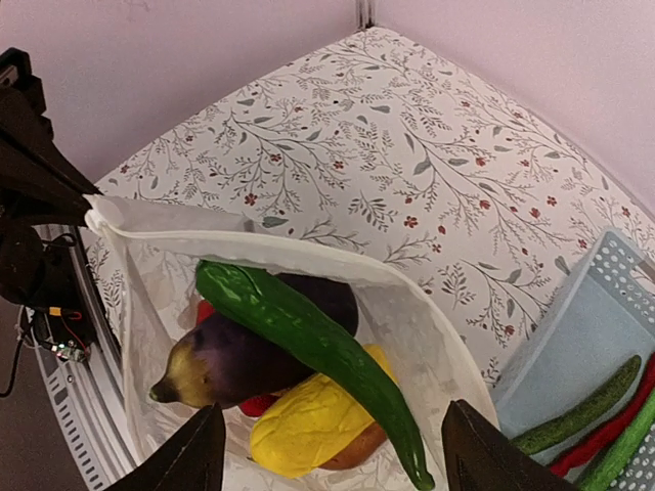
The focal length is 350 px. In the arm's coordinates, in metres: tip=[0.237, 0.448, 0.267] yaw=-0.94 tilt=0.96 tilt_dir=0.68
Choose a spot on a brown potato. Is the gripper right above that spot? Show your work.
Brown potato: pixel (355, 454)
Where the gripper would land: (346, 422)
Error right in the image ≈ 0.003 m
Error up in the image ≈ -0.022 m
Image right, in the arm's axes = (cos(yaw), sin(yaw)) = (cos(-0.94), sin(-0.94)) = (0.590, -0.808)
Image up, in the arm's axes = (-sin(yaw), cos(yaw)) = (0.808, 0.590)
Move = error right * image right + error up * image up = 0.003 * (0.590, -0.808) + (-0.022) * (0.808, 0.590) = (-0.016, -0.015) m
Goal = tip + move = (0.237, 0.448) + (-0.016, -0.015) = (0.221, 0.433) m
Distance to move = sqrt((-0.016)^2 + (-0.015)^2) = 0.022 m
Lined up (within 0.02 m)? 0.022 >= 0.02, so no
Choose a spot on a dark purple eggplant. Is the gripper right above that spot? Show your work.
Dark purple eggplant: pixel (221, 363)
Where the gripper would land: (346, 422)
Error right in the image ≈ -0.063 m
Error up in the image ≈ 0.029 m
Image right, in the arm's axes = (cos(yaw), sin(yaw)) = (cos(-0.94), sin(-0.94)) = (0.590, -0.808)
Image up, in the arm's axes = (-sin(yaw), cos(yaw)) = (0.808, 0.590)
Move = error right * image right + error up * image up = -0.063 * (0.590, -0.808) + 0.029 * (0.808, 0.590) = (-0.014, 0.068) m
Goal = tip + move = (0.237, 0.448) + (-0.014, 0.068) = (0.223, 0.516) m
Distance to move = sqrt((-0.014)^2 + 0.068^2) = 0.069 m
Lined up (within 0.02 m)? 0.069 >= 0.02, so no
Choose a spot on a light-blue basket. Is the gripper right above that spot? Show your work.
Light-blue basket: pixel (599, 322)
Where the gripper would land: (346, 422)
Error right in the image ≈ 0.305 m
Error up in the image ≈ 0.072 m
Image right, in the arm's axes = (cos(yaw), sin(yaw)) = (cos(-0.94), sin(-0.94)) = (0.590, -0.808)
Image up, in the arm's axes = (-sin(yaw), cos(yaw)) = (0.808, 0.590)
Move = error right * image right + error up * image up = 0.305 * (0.590, -0.808) + 0.072 * (0.808, 0.590) = (0.238, -0.204) m
Goal = tip + move = (0.237, 0.448) + (0.238, -0.204) = (0.475, 0.244) m
Distance to move = sqrt(0.238^2 + (-0.204)^2) = 0.313 m
Lined up (within 0.02 m)? 0.313 >= 0.02, so no
